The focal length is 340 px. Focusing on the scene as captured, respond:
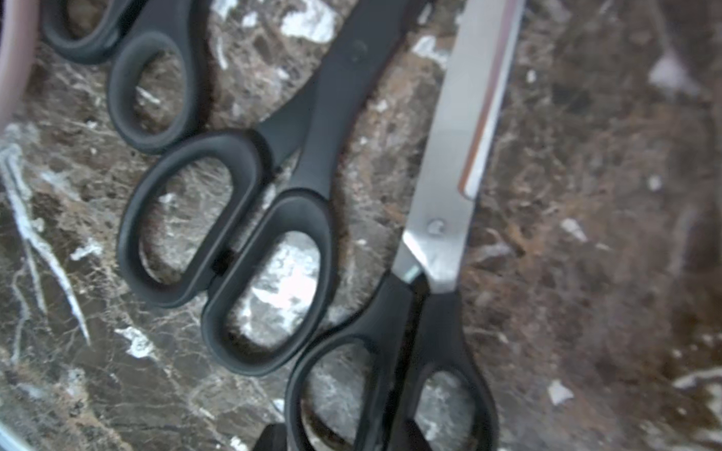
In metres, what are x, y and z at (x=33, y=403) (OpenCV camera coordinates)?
(-0.150, 0.076, 0.141)

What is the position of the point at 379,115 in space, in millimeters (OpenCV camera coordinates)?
(5, -29, 101)

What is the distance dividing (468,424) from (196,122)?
0.12 m

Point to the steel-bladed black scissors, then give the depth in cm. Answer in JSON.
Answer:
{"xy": [447, 163], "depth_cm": 9.6}

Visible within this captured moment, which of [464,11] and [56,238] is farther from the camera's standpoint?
[56,238]

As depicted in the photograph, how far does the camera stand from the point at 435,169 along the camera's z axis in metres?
0.10

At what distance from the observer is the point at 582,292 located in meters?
0.10

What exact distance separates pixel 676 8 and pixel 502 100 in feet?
0.13

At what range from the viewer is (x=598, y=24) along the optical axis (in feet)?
0.30

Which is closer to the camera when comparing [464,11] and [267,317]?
[464,11]

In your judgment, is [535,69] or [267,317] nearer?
[535,69]

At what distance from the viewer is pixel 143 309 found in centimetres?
12.3

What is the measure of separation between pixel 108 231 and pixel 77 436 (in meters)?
0.10

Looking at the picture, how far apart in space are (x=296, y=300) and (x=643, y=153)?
0.340ft

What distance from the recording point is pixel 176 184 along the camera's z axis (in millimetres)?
113

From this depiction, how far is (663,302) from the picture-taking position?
3.93 inches

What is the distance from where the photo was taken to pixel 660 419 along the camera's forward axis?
4.14 inches

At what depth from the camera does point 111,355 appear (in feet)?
0.42
